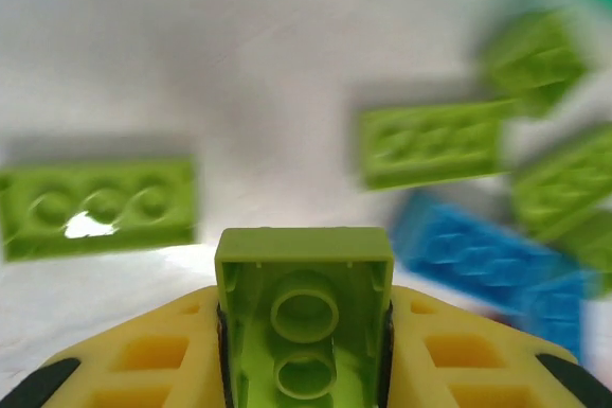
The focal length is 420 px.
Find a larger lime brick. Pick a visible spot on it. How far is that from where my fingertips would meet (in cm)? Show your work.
Where the fingertips would meet: pixel (305, 312), depth ≈ 9.3 cm
Larger lime brick: pixel (304, 291), depth ≈ 7.4 cm
Ahead = object depth - fingertip depth = 7.4 - 9.3 = -1.9 cm
Right of the fingertips ≈ 0.0 cm
Down from the fingertips ≈ -1.1 cm
Distance = √(ahead² + right² + down²) = √((-1.9)² + 0.0² + (-1.1)²) = 2.2 cm
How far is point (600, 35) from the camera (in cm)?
18.6
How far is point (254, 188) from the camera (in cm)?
16.5
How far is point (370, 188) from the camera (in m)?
0.16
